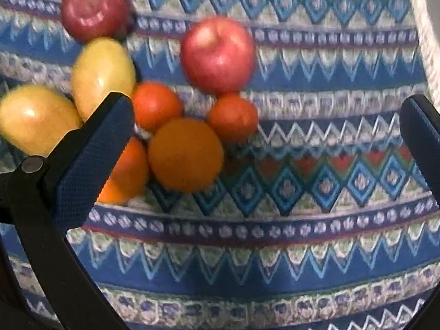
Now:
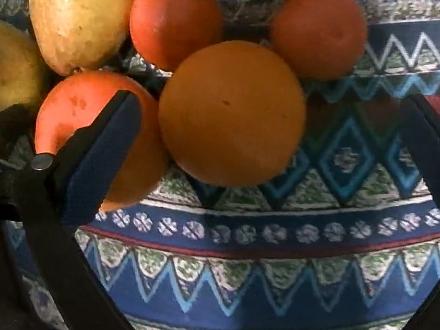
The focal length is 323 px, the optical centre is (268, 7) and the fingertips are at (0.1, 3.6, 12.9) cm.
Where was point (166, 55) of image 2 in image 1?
[151, 124]
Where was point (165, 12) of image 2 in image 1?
[152, 102]
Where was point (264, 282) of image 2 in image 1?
[200, 260]
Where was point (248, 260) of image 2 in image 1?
[190, 245]
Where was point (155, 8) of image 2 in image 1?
[146, 99]
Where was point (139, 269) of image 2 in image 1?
[120, 251]
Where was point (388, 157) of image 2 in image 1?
[272, 191]
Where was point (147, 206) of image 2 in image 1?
[129, 212]
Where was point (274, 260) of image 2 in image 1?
[206, 246]
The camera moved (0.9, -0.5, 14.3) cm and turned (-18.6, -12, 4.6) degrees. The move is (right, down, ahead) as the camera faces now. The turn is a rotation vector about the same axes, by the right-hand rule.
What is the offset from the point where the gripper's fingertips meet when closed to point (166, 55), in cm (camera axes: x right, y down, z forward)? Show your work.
In image 1: (151, 124)
Lens distortion: too large to triangulate
Depth by eye ≈ 14.0 cm
Right of the camera ≈ -4.6 cm
Down from the camera ≈ 2.2 cm
Offset = (right, down, depth) − fingertips = (-4.6, 2.2, 14.0) − (0.1, 3.6, 12.9) = (-4.7, -1.4, 1.1) cm
Would closing now pinch that exact spot? maybe
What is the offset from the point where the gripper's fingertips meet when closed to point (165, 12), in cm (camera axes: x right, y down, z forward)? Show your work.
In image 1: (152, 102)
Lens distortion: too large to triangulate
Depth by eye ≈ 13.8 cm
Right of the camera ≈ -4.6 cm
Down from the camera ≈ 0.2 cm
Offset = (right, down, depth) − fingertips = (-4.6, 0.2, 13.8) − (0.1, 3.6, 12.9) = (-4.7, -3.4, 0.9) cm
Would closing now pinch that exact spot? no
